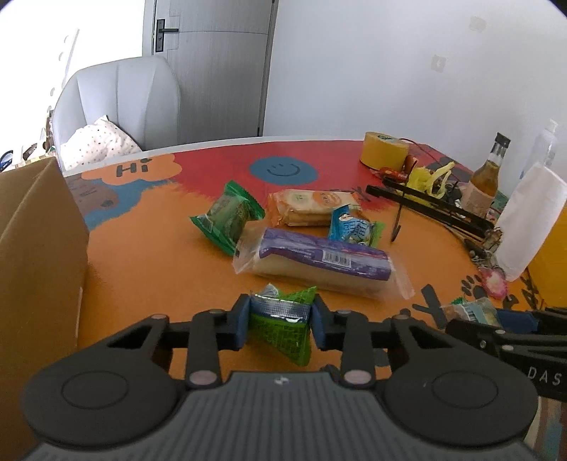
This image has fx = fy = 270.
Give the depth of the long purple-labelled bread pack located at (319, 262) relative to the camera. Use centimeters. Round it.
The depth is 19 cm.
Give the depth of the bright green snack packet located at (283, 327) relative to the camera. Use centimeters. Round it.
The depth is 13 cm.
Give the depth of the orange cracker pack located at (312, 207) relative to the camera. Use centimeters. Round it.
The depth is 25 cm.
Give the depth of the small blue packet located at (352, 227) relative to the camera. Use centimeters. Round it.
The depth is 23 cm.
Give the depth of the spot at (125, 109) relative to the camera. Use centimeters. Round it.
The depth is 72 cm.
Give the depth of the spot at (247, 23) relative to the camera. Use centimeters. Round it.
The depth is 132 cm.
